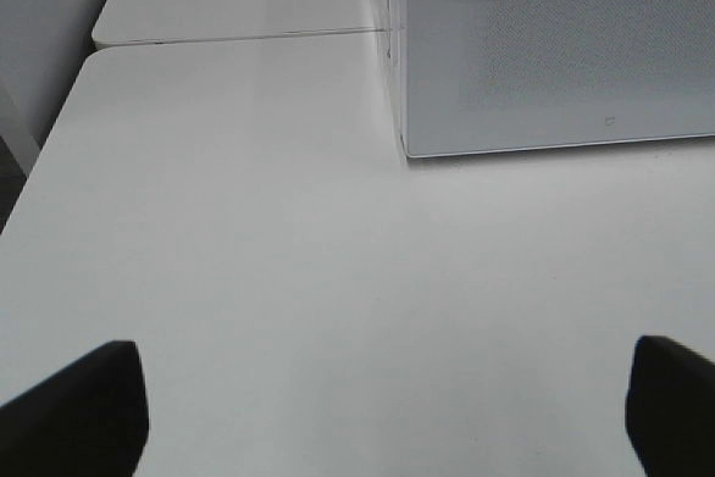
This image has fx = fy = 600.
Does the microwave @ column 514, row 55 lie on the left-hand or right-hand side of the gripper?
Right
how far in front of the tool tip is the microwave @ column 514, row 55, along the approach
Roughly 37.3 centimeters
